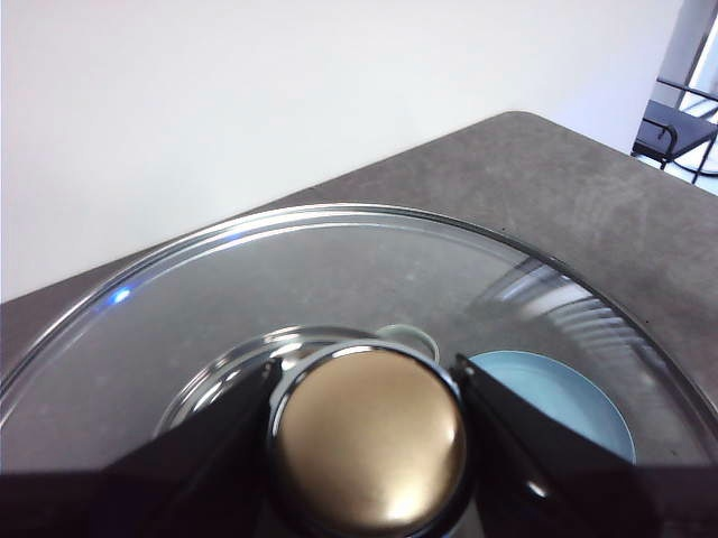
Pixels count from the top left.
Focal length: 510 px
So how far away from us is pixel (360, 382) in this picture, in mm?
103 millimetres

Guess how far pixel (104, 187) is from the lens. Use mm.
687 millimetres

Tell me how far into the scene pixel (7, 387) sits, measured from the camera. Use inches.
6.3 inches

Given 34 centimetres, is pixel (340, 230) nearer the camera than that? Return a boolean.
true

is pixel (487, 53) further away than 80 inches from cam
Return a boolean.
false

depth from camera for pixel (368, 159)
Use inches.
37.8 inches

